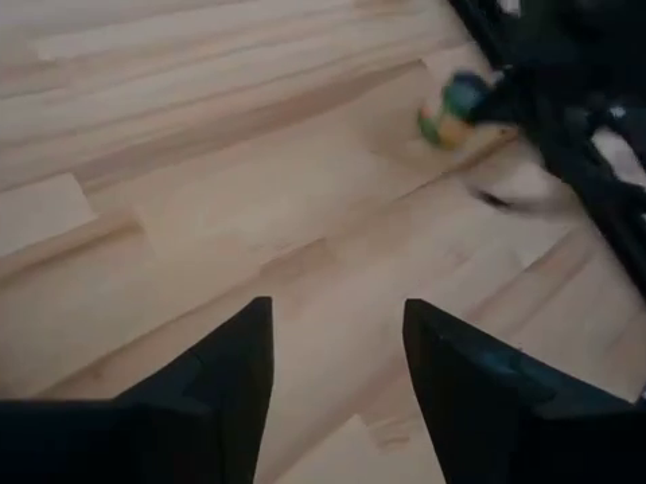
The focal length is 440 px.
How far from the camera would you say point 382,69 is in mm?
507

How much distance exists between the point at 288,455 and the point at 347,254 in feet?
0.58

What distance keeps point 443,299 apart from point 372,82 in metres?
0.25

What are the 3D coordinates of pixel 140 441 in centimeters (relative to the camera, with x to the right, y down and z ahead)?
(-1.5, 1.7, 3.5)

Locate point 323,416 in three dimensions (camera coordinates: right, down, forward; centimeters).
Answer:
(0.0, 14.0, 34.9)

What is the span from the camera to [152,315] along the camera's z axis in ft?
1.04

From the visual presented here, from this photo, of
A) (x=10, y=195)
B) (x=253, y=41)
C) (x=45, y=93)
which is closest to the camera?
(x=10, y=195)

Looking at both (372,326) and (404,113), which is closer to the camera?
(372,326)

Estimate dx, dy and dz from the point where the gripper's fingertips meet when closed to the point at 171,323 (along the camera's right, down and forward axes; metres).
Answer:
(-0.119, 0.041, 0.210)

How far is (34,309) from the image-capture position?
0.28 meters

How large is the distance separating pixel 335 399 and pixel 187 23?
0.37 m

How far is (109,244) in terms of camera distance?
31.8cm

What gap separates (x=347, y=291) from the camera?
0.39m

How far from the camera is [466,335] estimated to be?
3.32 inches

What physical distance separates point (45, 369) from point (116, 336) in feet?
0.15

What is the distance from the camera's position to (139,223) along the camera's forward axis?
1.091 ft

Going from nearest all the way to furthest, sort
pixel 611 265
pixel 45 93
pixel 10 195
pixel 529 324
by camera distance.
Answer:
pixel 10 195 → pixel 45 93 → pixel 529 324 → pixel 611 265

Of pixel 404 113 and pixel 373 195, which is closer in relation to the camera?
pixel 373 195

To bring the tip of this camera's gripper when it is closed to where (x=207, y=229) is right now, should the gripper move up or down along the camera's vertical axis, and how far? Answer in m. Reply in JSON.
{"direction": "up", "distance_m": 0.031}

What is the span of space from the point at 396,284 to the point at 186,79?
0.27 m

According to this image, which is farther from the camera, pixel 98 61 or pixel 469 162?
pixel 469 162

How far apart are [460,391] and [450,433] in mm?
12

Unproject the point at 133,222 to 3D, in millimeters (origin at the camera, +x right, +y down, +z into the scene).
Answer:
(-146, -15, 331)

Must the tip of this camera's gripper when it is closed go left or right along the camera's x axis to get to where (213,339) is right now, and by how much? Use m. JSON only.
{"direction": "left", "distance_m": 0.026}

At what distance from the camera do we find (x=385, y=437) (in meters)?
0.37

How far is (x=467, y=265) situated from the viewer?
46.7 centimetres

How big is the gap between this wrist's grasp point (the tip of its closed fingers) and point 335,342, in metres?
0.27
